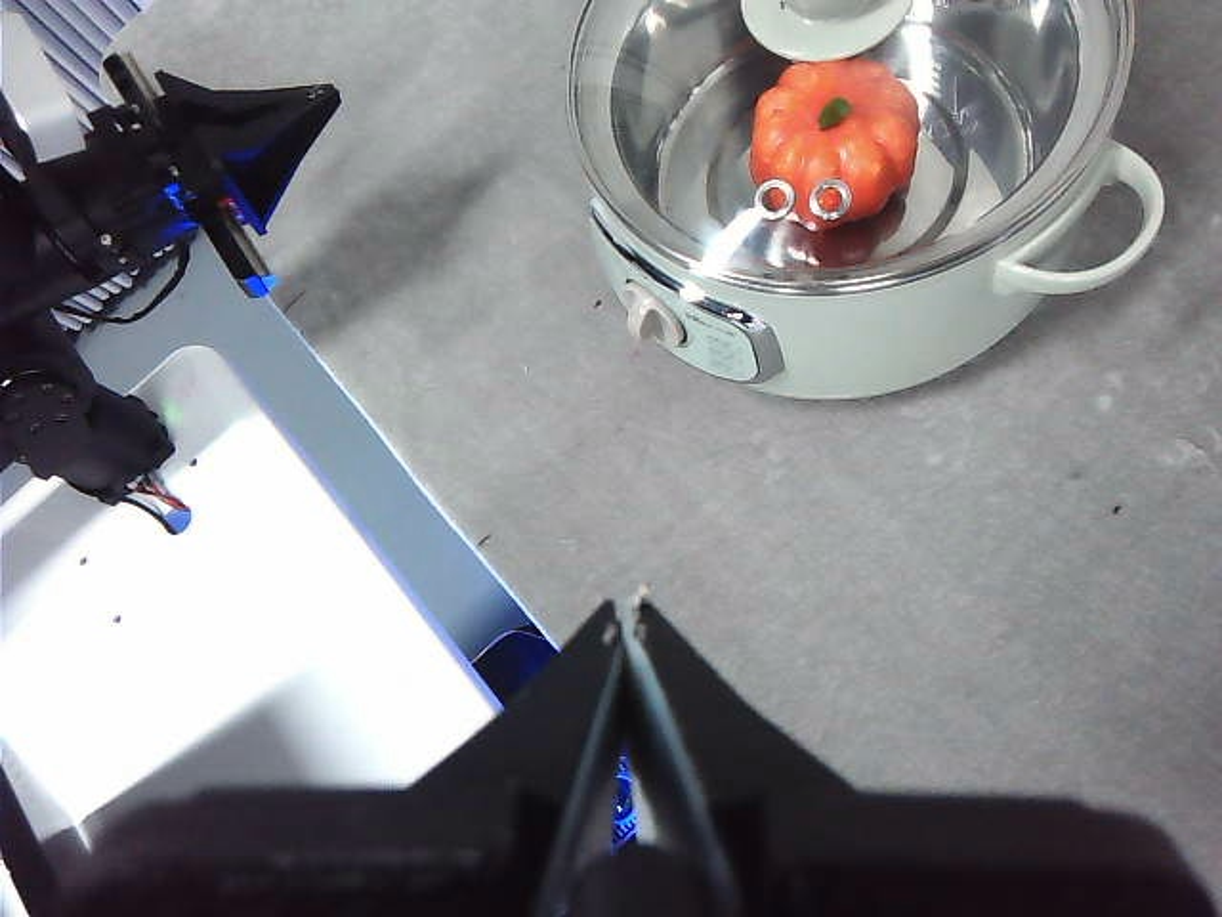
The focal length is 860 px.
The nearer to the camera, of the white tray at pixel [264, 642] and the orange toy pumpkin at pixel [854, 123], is the orange toy pumpkin.
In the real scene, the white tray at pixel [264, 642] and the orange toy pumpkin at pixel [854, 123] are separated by 41.7 cm, point to point.
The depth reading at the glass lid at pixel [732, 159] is 48.5 cm.
